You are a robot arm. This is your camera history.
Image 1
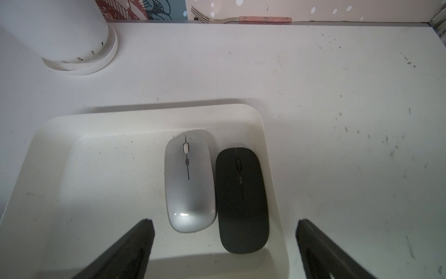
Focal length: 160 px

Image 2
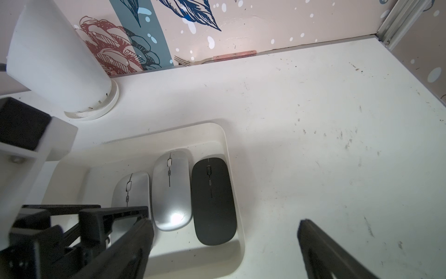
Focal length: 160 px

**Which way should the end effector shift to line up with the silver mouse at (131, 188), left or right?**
left

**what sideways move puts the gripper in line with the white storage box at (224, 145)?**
right: 0.001 m

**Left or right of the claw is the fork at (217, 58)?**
left

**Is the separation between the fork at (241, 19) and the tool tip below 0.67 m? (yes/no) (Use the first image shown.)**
yes

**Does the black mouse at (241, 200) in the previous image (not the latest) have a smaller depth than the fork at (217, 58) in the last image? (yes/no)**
yes

